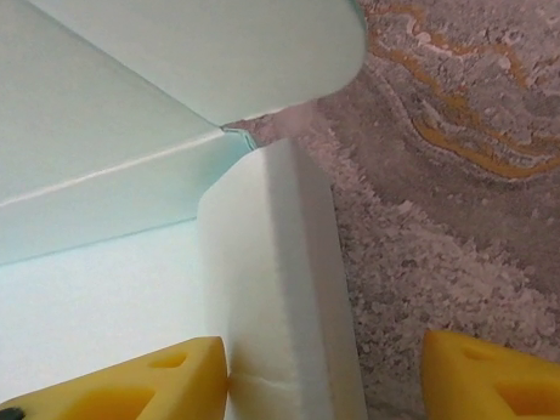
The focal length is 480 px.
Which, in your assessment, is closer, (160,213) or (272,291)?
(272,291)

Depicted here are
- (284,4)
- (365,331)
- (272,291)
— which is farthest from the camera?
(365,331)

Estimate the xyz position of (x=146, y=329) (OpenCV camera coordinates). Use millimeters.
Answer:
(-38, 34, 141)

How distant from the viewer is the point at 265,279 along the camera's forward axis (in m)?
0.086

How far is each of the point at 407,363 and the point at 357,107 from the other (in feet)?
0.204

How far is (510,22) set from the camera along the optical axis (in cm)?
10.2

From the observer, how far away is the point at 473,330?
0.100 m

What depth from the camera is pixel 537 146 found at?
3.82 inches

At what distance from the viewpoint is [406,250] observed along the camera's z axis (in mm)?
109

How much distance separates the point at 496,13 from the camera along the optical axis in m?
0.103

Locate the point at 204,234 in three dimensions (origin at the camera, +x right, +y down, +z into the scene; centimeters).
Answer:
(-1.6, 0.5, 10.5)

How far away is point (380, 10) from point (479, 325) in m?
0.080

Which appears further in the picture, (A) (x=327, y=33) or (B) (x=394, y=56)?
(B) (x=394, y=56)

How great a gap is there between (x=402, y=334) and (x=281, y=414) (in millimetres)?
36

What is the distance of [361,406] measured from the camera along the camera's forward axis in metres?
0.104

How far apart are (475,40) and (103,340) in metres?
0.133

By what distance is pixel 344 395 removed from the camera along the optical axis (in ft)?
0.298

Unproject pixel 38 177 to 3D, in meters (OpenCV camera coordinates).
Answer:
(-0.049, -0.007, 0.100)

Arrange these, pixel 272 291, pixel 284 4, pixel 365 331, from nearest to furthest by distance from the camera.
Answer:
pixel 284 4
pixel 272 291
pixel 365 331

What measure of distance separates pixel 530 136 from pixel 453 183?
0.063 ft

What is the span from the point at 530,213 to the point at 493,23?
4.5cm

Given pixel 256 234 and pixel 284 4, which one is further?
pixel 256 234

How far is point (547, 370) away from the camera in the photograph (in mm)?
72
